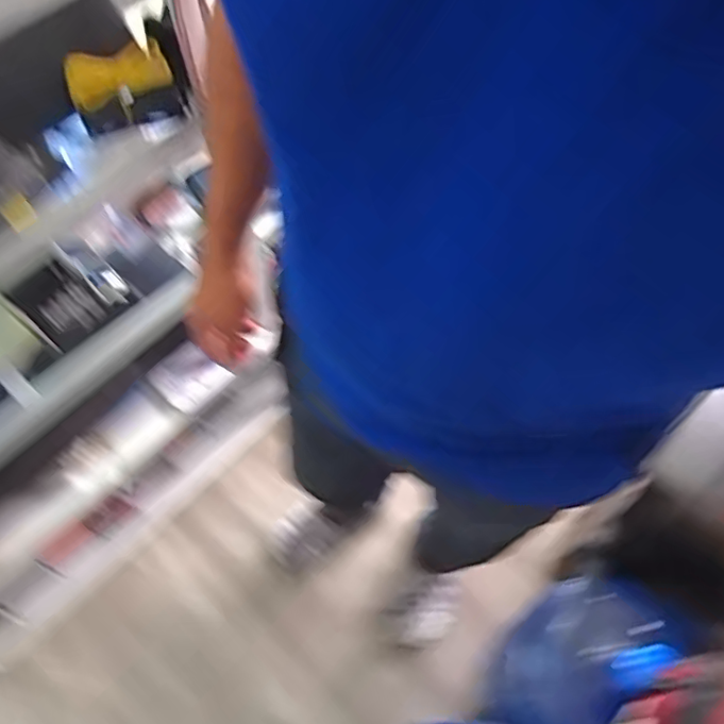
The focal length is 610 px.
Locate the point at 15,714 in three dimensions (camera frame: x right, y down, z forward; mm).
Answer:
(-624, 631, 1077)

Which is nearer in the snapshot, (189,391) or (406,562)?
(189,391)

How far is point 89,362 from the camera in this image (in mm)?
855

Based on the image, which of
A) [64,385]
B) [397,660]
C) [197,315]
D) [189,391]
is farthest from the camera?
[397,660]

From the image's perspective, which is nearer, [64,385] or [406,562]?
[64,385]

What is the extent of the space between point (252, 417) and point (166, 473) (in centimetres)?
21.9

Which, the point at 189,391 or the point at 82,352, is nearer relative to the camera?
the point at 82,352

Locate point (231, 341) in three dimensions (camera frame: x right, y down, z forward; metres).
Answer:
(-0.144, -0.023, 0.651)

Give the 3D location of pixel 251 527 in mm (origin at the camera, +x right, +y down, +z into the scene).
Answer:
(-242, 356, 1314)

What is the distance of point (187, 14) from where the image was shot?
0.58m

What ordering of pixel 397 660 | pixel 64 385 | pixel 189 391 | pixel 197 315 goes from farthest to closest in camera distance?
1. pixel 397 660
2. pixel 189 391
3. pixel 64 385
4. pixel 197 315

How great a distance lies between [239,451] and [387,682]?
1.755 feet

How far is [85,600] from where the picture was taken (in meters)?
1.17

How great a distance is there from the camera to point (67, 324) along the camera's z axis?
32.79 inches

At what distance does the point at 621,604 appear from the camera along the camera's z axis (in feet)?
2.80

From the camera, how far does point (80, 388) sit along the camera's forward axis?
0.85 meters

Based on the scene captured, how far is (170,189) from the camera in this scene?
94.8 centimetres

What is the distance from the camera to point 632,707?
0.70 metres

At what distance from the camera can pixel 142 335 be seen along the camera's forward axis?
0.88m

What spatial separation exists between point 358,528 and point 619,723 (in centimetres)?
66.1

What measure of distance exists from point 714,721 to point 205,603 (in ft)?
3.05

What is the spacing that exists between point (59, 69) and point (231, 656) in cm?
106.6

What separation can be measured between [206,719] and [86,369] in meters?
0.72
